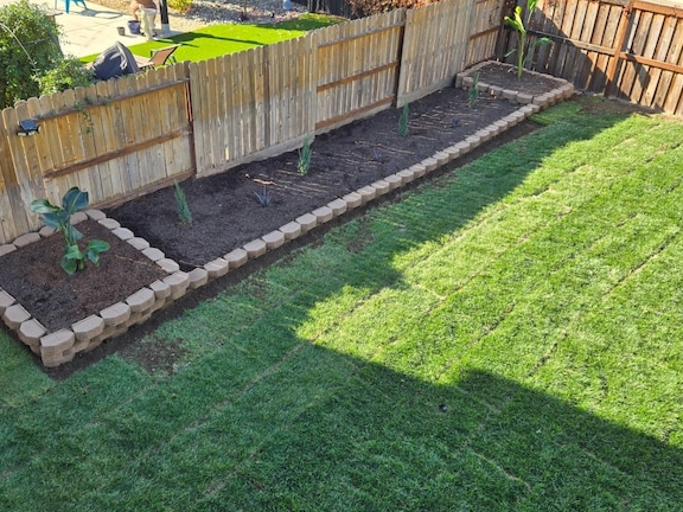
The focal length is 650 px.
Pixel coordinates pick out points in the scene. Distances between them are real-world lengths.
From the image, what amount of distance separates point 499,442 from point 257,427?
1973 mm

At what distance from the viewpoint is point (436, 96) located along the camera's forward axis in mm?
11812

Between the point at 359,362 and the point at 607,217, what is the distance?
427 cm

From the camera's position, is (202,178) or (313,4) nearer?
(202,178)

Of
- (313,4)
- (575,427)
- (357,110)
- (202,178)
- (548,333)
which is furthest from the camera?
(313,4)

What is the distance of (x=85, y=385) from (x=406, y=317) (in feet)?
10.1

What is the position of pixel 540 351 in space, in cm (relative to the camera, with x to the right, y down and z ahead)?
(189, 91, 621)

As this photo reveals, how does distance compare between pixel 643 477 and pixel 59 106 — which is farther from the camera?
pixel 59 106

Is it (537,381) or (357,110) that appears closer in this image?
(537,381)

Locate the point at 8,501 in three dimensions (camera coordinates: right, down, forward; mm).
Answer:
(-2398, 1774, 4592)

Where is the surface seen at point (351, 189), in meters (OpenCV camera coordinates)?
(0.13, -0.89, 8.64)

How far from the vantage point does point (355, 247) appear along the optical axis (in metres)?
7.61

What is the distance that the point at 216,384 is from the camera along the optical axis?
565 cm

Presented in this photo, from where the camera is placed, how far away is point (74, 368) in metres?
5.77

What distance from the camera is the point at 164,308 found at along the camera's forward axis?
6.49 meters

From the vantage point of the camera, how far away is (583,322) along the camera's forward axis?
21.6ft

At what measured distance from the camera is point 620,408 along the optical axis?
18.5ft

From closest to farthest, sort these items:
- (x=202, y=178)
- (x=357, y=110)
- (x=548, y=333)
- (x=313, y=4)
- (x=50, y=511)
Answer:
(x=50, y=511) → (x=548, y=333) → (x=202, y=178) → (x=357, y=110) → (x=313, y=4)

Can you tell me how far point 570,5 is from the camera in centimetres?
1203

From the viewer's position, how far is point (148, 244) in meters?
7.07

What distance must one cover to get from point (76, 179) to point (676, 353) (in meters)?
6.53

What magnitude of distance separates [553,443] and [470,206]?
3.87 meters

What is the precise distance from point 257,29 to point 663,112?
31.3 ft
